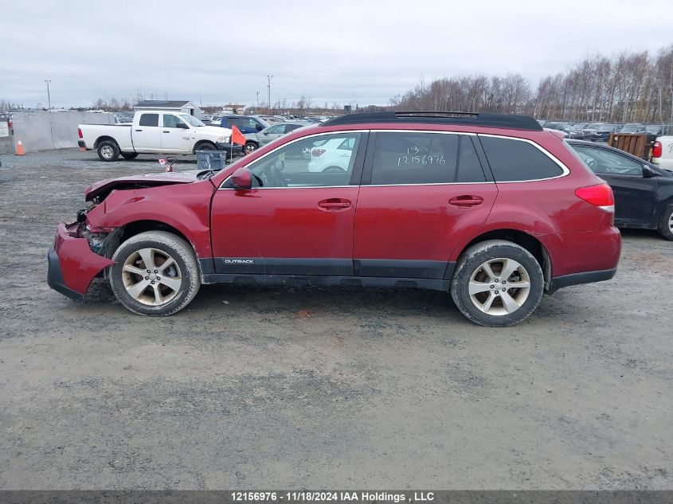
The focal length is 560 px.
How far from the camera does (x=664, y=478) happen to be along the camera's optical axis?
9.82 feet

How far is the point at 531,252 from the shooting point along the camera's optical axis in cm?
531

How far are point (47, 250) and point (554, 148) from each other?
6542 mm

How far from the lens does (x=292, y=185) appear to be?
5090 mm

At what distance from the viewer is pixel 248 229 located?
5.04 meters

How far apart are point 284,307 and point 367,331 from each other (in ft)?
3.25

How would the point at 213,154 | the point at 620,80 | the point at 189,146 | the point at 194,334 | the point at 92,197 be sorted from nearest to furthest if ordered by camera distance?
the point at 194,334, the point at 92,197, the point at 213,154, the point at 189,146, the point at 620,80

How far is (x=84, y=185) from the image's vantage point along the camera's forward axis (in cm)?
1476

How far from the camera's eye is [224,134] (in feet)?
70.2

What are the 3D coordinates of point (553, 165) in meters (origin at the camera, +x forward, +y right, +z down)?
(5.04, 1.94, -0.78)

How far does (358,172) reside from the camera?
199 inches

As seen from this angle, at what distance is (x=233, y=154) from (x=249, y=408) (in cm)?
1878

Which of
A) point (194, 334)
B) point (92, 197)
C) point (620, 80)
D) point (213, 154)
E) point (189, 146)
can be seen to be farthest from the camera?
point (620, 80)

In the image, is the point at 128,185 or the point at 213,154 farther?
the point at 213,154

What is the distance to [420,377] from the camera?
161 inches

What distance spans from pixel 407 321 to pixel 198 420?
7.71 feet

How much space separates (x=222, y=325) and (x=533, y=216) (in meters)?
2.92

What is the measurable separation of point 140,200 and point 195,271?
83cm

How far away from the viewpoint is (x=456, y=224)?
4.93 m

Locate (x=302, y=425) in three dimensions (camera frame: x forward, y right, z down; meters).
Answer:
(3.43, -0.21, 1.06)

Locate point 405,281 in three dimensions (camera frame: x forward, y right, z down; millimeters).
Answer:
(5070, 626, 266)

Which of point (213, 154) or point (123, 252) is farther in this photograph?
point (213, 154)

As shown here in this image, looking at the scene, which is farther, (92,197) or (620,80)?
(620,80)
